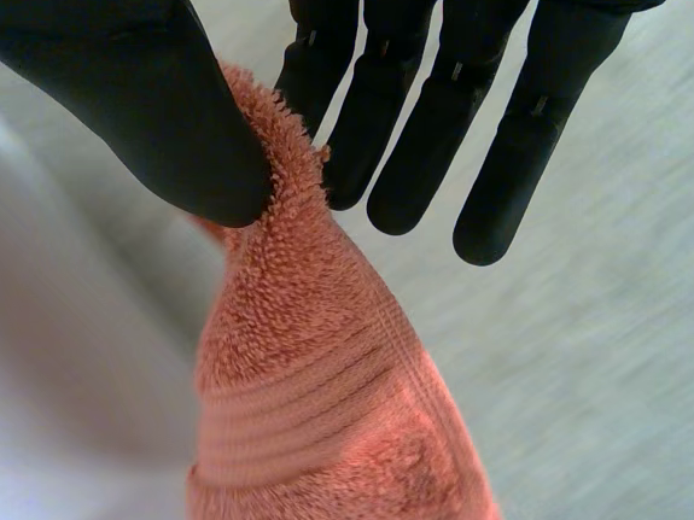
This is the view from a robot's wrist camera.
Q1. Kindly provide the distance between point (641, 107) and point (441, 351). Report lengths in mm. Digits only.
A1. 323

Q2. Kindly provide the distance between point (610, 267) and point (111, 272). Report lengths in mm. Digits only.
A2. 551

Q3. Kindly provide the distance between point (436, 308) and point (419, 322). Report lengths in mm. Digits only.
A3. 24

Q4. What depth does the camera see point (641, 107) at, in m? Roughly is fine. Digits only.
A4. 0.48

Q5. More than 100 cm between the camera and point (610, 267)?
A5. Nope.

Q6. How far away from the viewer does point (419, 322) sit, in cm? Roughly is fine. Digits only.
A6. 52

